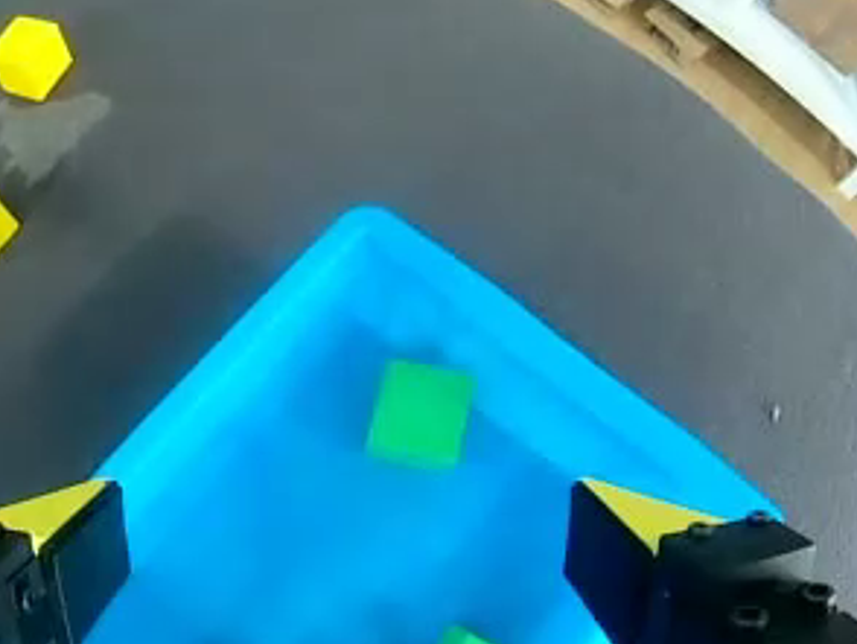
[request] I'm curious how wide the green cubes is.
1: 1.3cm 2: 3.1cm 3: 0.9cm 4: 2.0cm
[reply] 2
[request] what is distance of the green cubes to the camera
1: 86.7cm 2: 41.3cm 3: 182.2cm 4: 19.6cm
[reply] 4
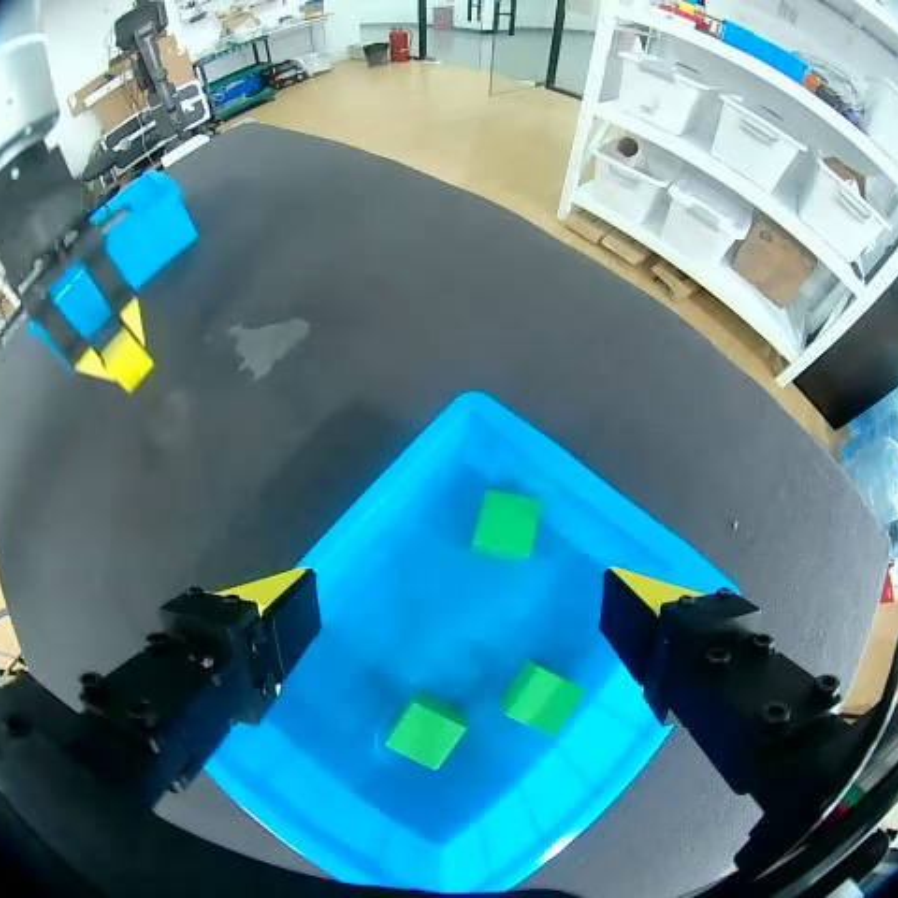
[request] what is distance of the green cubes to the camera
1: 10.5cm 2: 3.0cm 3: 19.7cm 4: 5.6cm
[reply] 3
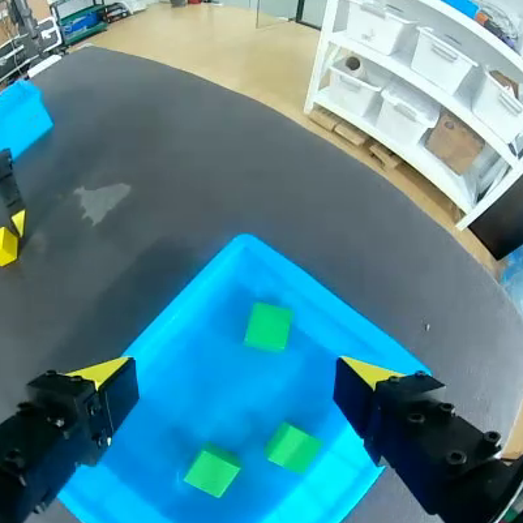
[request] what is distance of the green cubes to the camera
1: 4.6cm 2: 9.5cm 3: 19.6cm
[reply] 3
